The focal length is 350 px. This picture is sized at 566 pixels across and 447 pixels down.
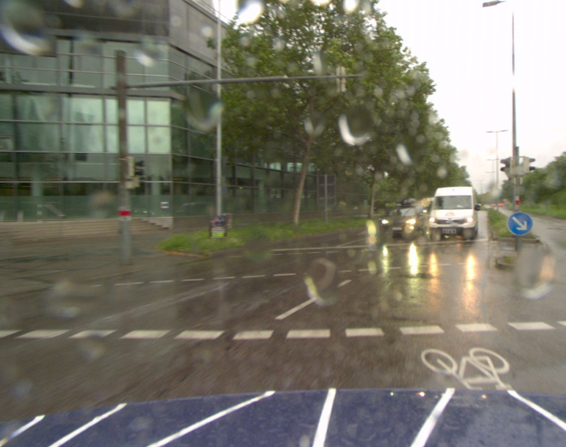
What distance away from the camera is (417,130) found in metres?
30.8

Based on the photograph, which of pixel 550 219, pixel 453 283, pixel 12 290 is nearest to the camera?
pixel 453 283

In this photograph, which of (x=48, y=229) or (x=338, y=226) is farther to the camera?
(x=338, y=226)

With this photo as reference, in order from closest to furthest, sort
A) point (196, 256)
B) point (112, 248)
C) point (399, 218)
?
1. point (196, 256)
2. point (112, 248)
3. point (399, 218)

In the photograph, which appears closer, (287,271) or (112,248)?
(287,271)

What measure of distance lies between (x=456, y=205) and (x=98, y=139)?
2305 centimetres

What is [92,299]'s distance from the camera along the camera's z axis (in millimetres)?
7747

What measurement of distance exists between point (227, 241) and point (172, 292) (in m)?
6.41

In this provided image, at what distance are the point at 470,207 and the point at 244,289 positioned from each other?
13.1 m

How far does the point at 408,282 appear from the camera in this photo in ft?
24.8

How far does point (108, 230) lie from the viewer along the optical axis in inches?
889

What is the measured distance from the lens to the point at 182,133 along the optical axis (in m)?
34.3

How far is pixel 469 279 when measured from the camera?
7.41 meters

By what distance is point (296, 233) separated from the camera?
20.1 meters

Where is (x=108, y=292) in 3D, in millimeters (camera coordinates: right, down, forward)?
(-3711, 1500, 8440)

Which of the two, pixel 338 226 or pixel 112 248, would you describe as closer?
pixel 112 248

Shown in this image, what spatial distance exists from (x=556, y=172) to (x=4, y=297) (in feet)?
206

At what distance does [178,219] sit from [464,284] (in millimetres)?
22142

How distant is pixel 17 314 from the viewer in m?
6.93

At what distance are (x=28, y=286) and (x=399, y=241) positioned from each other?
542 inches

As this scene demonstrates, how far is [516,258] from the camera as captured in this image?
9869 millimetres

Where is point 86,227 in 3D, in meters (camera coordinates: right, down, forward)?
(-10.99, 0.18, 22.20)

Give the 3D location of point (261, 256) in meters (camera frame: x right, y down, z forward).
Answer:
(-0.62, 1.20, 13.37)
